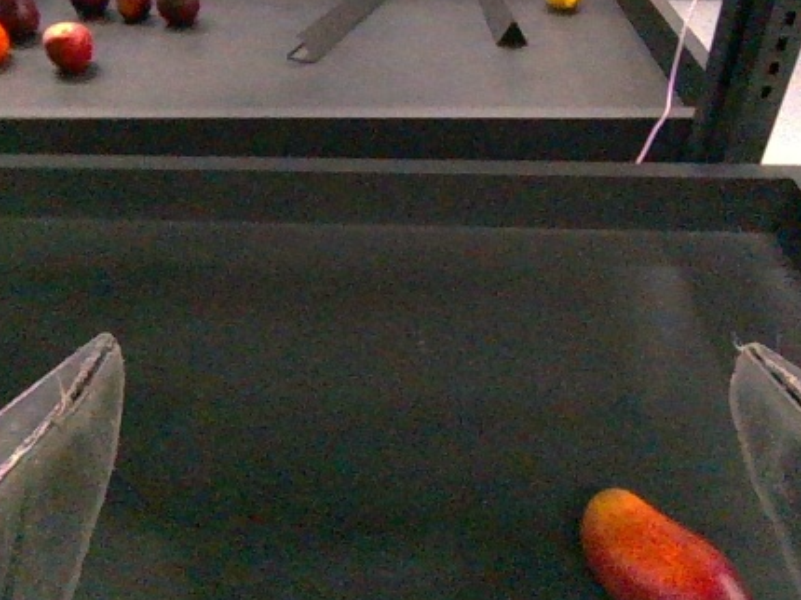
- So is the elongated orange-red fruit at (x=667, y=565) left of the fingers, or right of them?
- Right
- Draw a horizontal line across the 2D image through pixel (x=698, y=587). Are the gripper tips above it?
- Yes
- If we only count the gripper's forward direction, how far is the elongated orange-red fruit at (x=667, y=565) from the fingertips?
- About 194 mm
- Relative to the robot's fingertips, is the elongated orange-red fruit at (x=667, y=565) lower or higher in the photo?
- Lower
